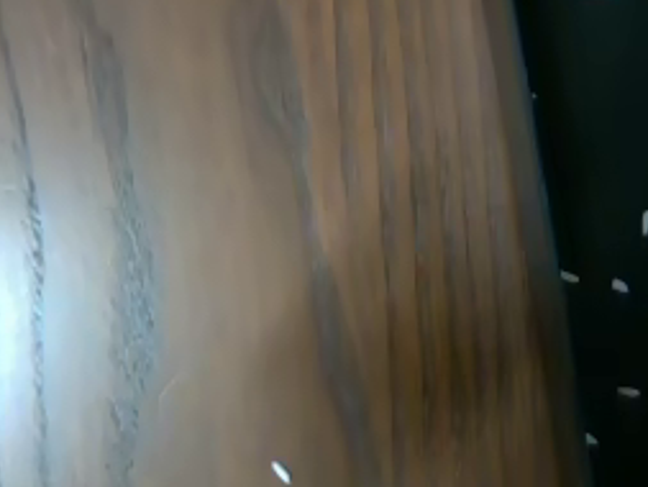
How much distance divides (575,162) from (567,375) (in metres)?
0.051

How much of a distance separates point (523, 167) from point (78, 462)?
13.0 centimetres

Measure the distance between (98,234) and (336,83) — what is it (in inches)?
2.67

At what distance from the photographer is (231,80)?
0.199 m

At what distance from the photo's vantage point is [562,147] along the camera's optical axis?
201 millimetres

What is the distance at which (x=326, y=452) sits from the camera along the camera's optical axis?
203mm

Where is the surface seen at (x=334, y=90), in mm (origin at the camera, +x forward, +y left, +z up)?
(200, -2, 36)

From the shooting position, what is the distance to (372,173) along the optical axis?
0.202m

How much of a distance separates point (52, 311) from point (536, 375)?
119 mm

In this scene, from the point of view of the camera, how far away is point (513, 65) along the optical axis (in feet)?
0.664

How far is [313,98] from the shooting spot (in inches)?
7.88

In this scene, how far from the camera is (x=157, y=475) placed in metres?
0.201

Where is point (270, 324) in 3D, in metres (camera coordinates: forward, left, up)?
(0.201, 0.013, -0.020)

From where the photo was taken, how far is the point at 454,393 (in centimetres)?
20.4

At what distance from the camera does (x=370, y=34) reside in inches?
7.90

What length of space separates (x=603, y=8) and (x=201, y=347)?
0.406 ft

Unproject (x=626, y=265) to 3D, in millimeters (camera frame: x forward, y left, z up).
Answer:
(203, -71, -5)
